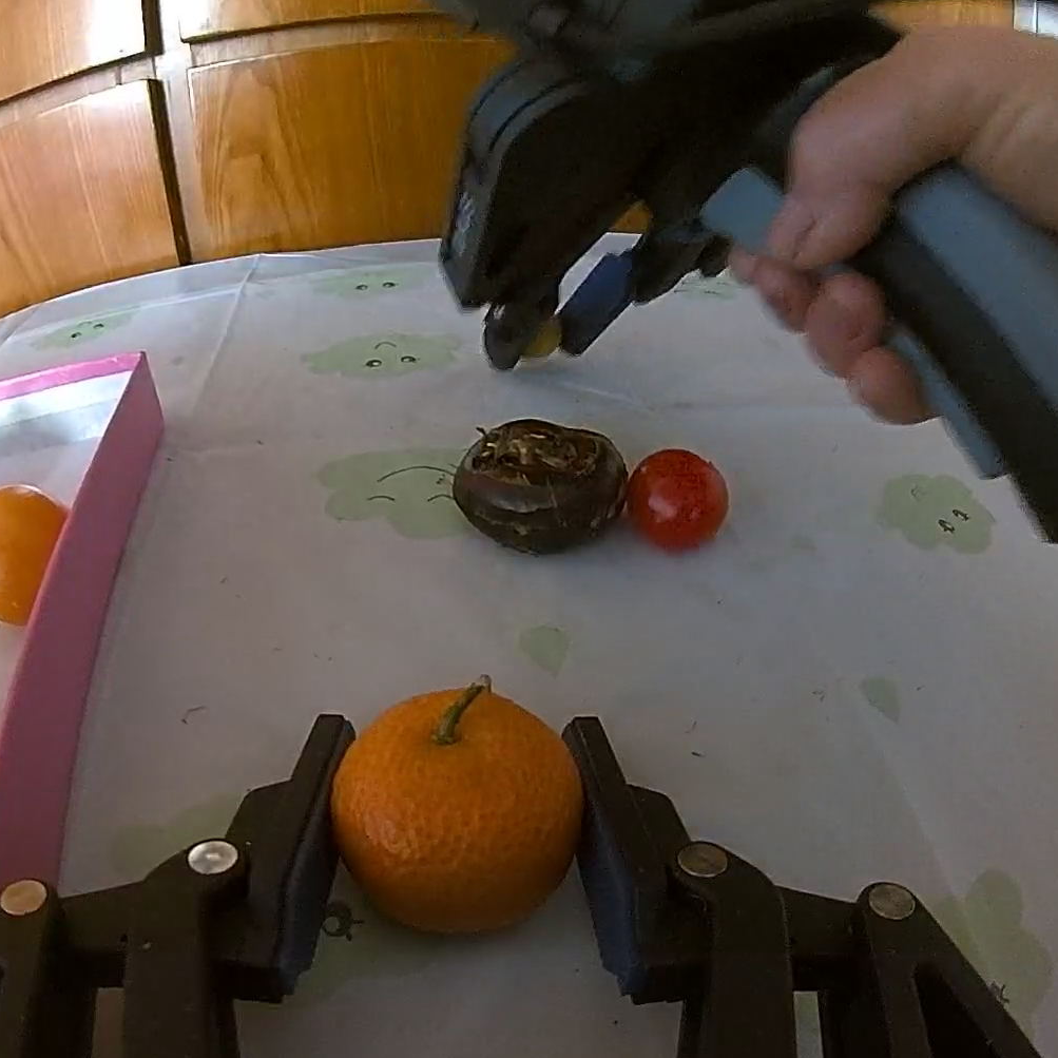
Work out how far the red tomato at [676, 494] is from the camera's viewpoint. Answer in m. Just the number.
0.160

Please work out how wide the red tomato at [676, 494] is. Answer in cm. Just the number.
2.7

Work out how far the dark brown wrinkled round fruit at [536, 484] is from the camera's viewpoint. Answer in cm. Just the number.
15.9

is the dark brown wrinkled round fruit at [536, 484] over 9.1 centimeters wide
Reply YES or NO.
NO.

